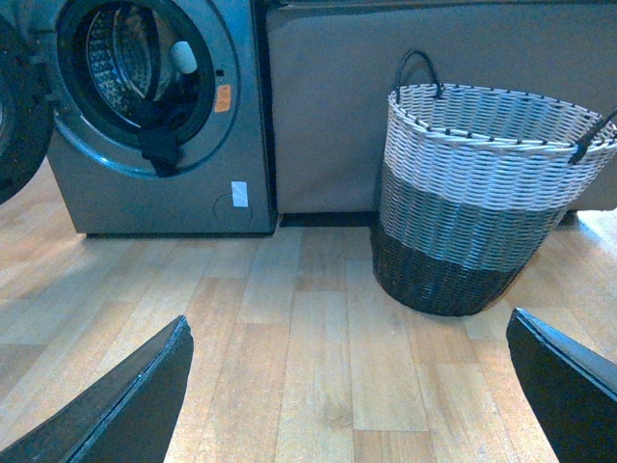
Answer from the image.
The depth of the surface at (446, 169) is 0.691 m.
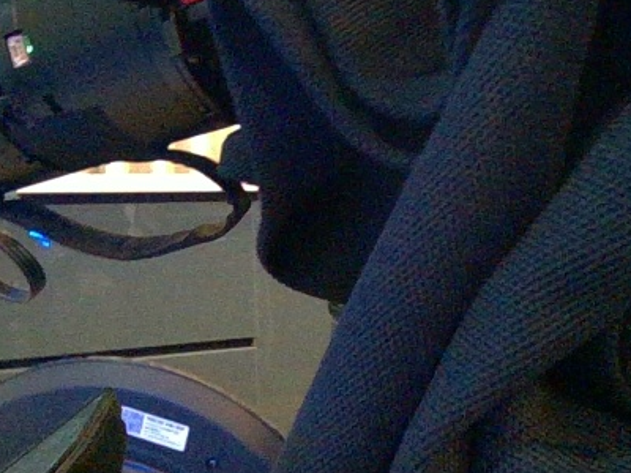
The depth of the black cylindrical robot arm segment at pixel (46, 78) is 0.136 m.
